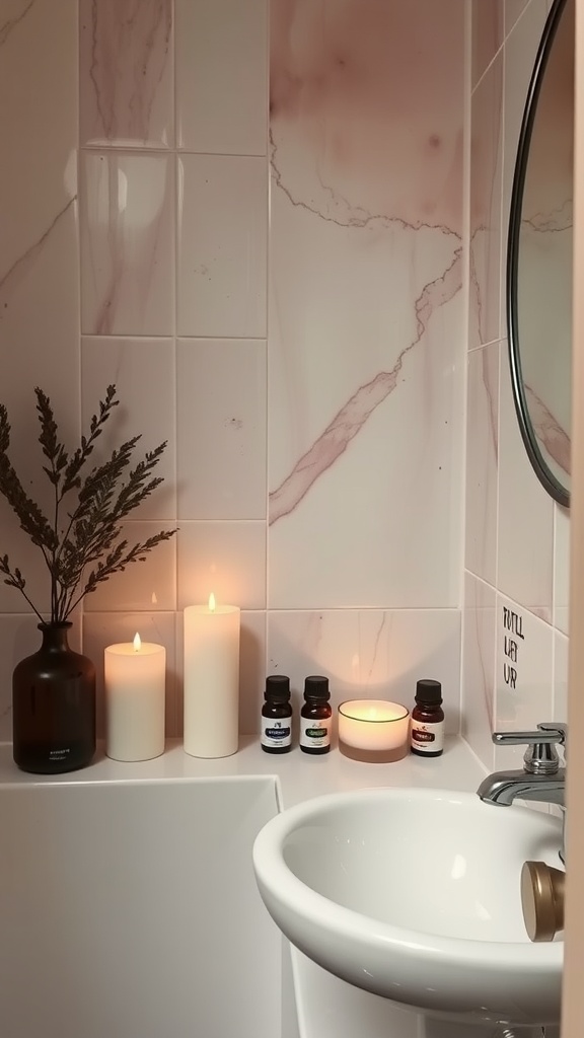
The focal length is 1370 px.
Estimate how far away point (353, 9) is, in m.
1.373
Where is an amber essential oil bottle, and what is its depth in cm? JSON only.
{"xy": [316, 717], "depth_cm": 135.5}
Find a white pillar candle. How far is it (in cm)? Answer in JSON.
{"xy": [211, 678], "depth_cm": 134.0}
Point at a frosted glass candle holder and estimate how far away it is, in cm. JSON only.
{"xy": [373, 730], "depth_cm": 133.1}
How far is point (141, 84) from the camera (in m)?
1.361
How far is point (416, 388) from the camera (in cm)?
140.5
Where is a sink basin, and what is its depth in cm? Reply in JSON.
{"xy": [416, 899], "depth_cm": 110.1}
